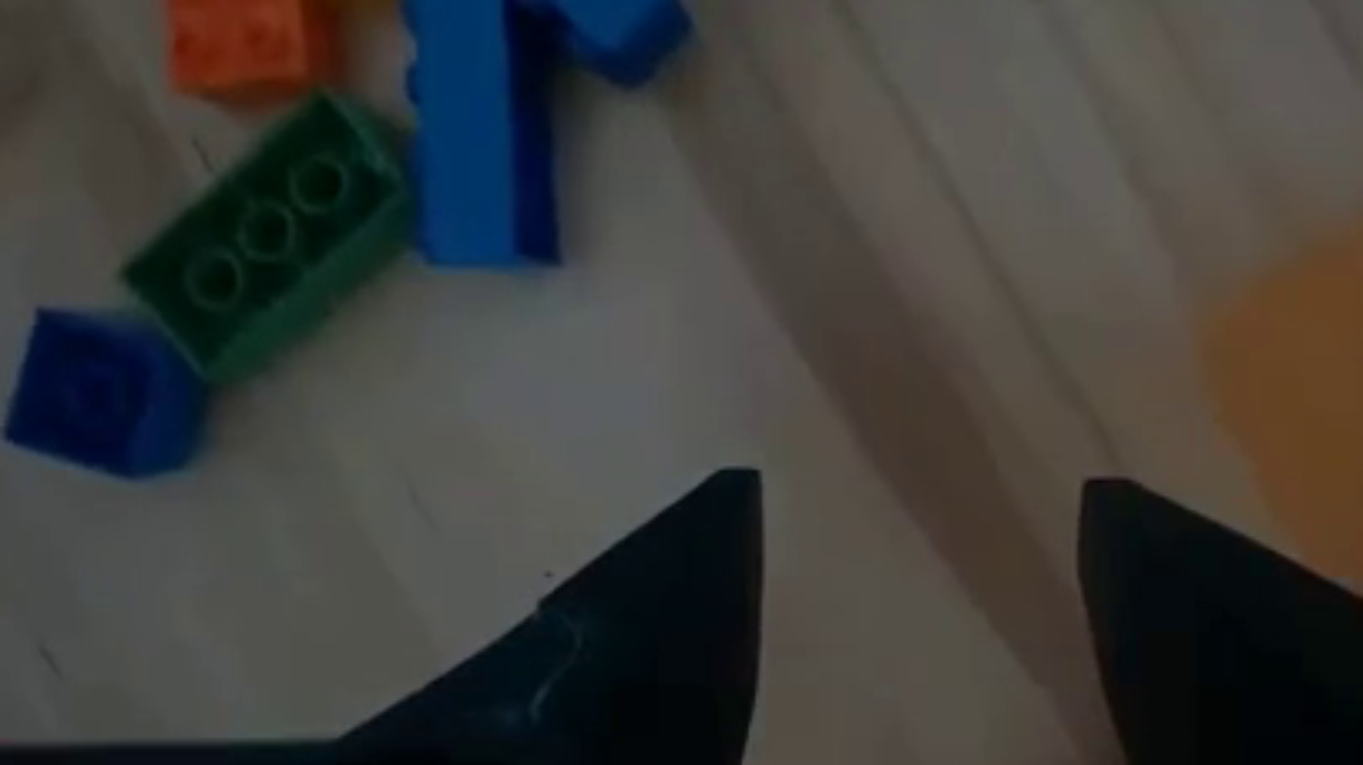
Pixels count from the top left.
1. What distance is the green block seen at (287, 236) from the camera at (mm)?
The green block seen at (287, 236) appears at a camera distance of 248 mm.
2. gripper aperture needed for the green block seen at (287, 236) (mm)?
The green block seen at (287, 236) is approximately 36 mm in width.
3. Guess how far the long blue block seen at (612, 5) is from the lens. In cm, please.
Measured from the camera, the long blue block seen at (612, 5) is 22.6 cm away.
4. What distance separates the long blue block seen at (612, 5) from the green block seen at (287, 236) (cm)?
From the long blue block seen at (612, 5) to the green block seen at (287, 236) it is 9.4 cm.
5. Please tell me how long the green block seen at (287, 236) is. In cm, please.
In real life, the green block seen at (287, 236) is about 6.7 cm long.
